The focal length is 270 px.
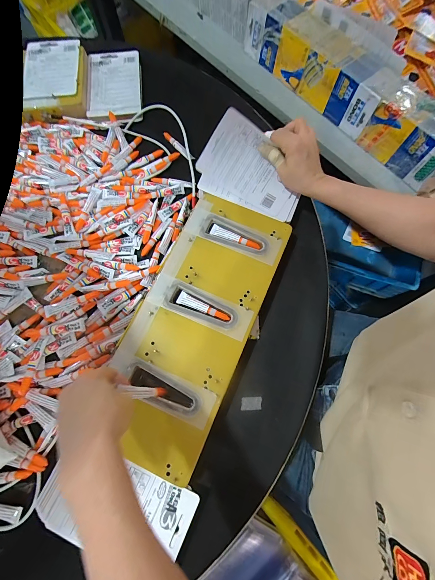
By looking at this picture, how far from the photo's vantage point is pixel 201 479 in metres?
0.382

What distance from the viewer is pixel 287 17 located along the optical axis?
533mm

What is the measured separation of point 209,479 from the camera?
15.08 inches

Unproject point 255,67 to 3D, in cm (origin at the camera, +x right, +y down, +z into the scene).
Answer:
(8.5, -50.7, 61.5)

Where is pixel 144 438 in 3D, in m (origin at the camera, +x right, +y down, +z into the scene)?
(-0.097, 0.196, 0.358)

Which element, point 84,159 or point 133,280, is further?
point 84,159

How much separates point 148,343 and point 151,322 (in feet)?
0.100

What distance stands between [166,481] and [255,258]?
1.099 feet

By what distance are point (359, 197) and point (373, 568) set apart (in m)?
0.405

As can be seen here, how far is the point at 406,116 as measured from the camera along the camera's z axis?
1.504ft

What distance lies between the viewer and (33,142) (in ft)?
1.769

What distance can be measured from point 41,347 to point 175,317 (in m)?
0.208

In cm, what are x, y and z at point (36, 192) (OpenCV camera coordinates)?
(-33.3, -17.9, 49.7)

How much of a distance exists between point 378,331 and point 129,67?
27.99 inches

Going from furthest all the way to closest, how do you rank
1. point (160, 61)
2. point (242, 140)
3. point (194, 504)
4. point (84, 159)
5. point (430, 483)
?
1. point (160, 61)
2. point (84, 159)
3. point (242, 140)
4. point (194, 504)
5. point (430, 483)

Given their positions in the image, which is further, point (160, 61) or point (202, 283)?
point (160, 61)

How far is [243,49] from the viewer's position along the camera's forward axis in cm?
61.3

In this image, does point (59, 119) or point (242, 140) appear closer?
point (242, 140)

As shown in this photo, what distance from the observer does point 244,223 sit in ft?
1.489

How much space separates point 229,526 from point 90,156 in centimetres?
65.4

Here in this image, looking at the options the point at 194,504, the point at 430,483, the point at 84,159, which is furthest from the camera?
the point at 84,159

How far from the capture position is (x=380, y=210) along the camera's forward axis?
0.387 m

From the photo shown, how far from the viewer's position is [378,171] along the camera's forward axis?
537 millimetres
